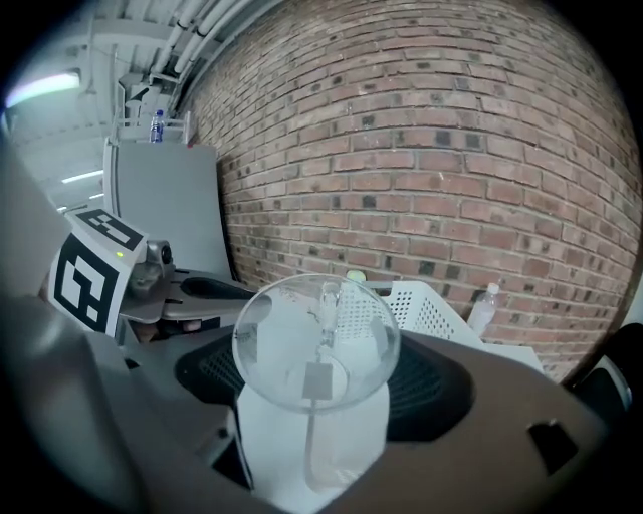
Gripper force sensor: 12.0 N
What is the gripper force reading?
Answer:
The gripper force sensor reads 12.0 N.
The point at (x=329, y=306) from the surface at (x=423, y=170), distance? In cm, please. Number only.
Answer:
41.7
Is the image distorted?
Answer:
Yes, it has strong fisheye distortion with dark corners.
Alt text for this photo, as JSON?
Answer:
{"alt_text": "Fisheye view from a gripper with a clear round object in front, a white perforated basket and a brick wall behind."}
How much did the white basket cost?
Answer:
Can't tell from the photo.
